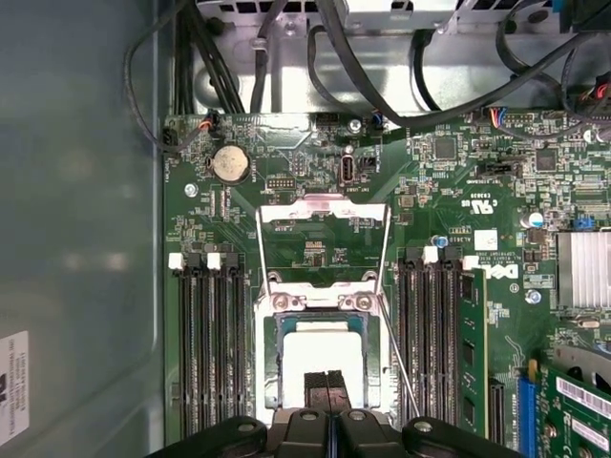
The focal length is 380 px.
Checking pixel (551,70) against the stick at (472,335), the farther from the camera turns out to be pixel (551,70).
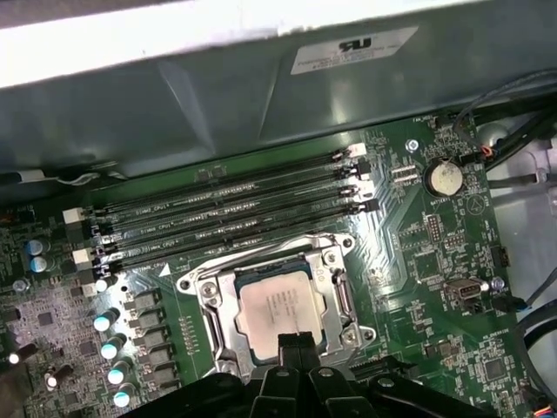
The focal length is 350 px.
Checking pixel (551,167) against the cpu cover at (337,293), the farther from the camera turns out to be pixel (551,167).
